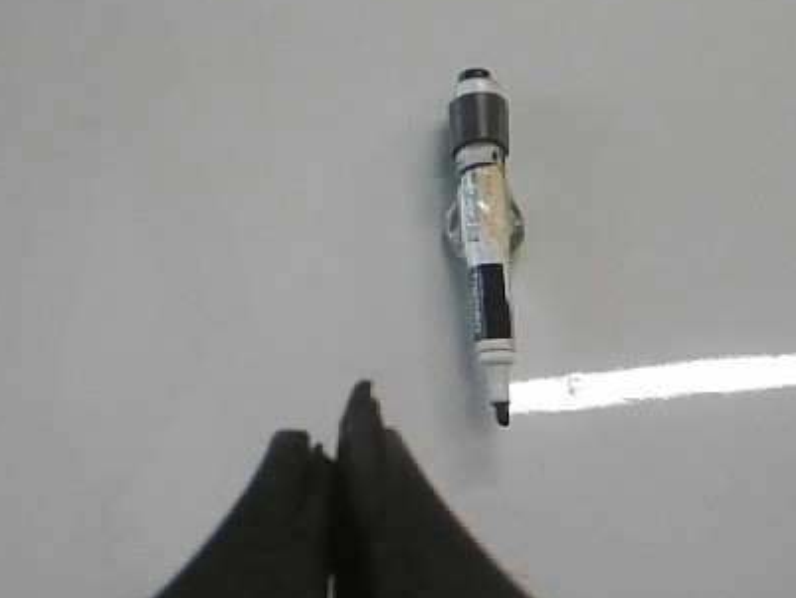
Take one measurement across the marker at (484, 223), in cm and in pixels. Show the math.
Actual size: about 11.6 cm
Edges: (484, 70), (484, 375)
Apparent size = 375 - 70 = 305 px
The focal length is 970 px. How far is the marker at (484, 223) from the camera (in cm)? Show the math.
Depth = focal length * actual size / apparent size = 970 * 11.6 / 305 = 36.9 cm
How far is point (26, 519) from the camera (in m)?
0.377
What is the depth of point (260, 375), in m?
0.380
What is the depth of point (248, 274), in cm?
38.9
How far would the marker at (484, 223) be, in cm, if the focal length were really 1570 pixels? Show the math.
Depth = focal length * actual size / apparent size = 1570 * 11.6 / 305 = 59.7 cm
